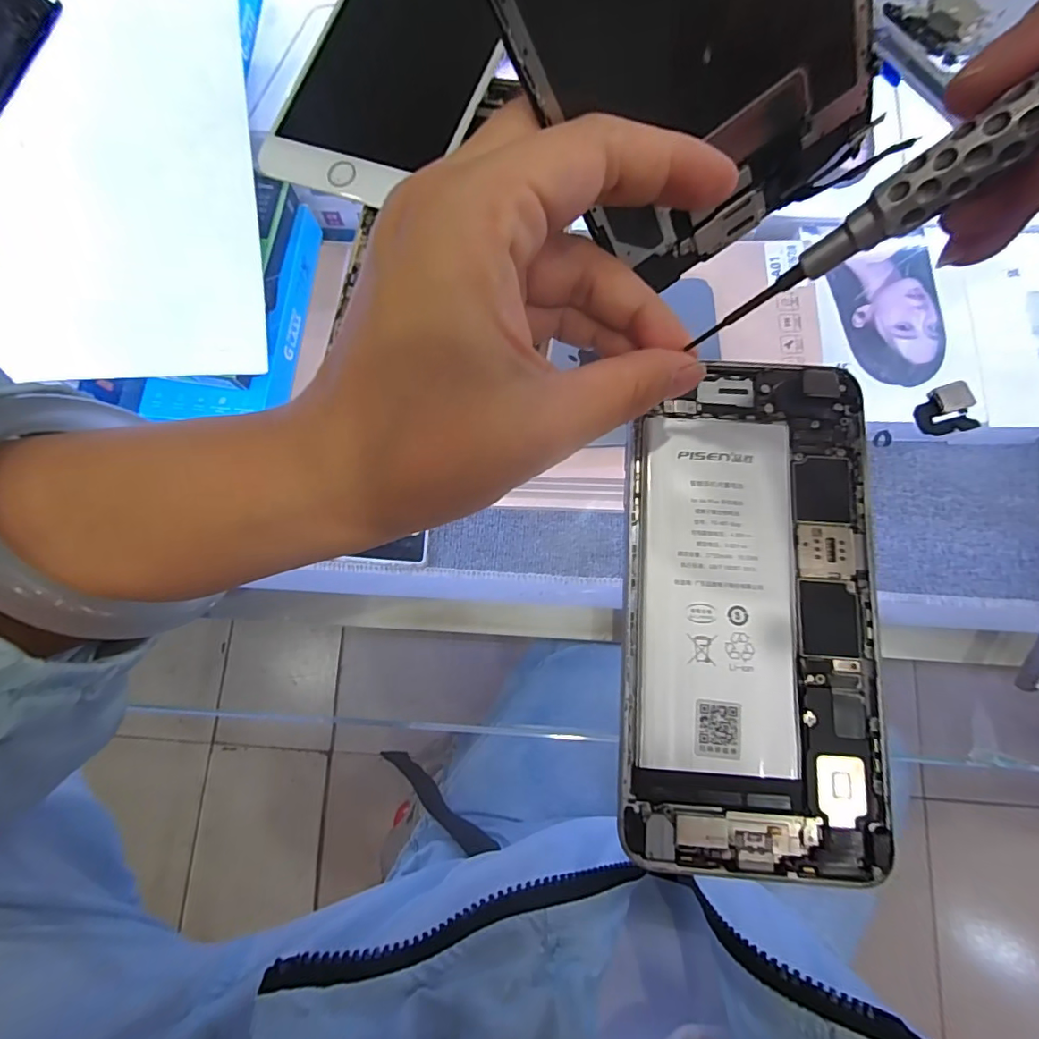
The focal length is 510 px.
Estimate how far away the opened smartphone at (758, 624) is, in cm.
16.0
